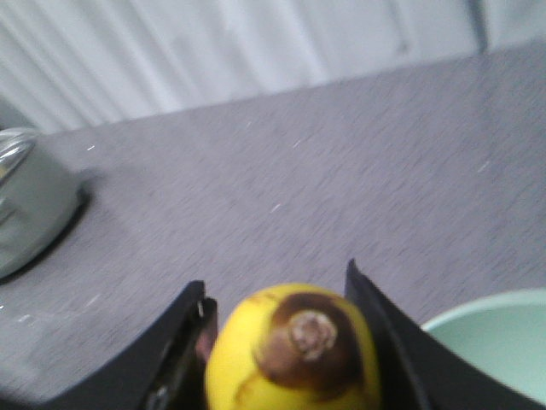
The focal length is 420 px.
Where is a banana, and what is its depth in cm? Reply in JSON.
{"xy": [294, 349], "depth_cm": 7.8}
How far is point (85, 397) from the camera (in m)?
0.065
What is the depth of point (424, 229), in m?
0.396
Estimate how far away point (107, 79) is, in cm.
92.0
